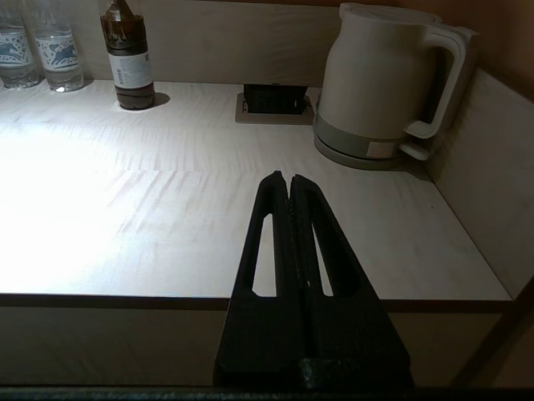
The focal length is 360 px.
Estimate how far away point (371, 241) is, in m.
0.391
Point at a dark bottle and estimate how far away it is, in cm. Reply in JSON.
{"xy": [121, 23], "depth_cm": 54.2}
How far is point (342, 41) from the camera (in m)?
0.451
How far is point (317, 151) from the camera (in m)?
0.534
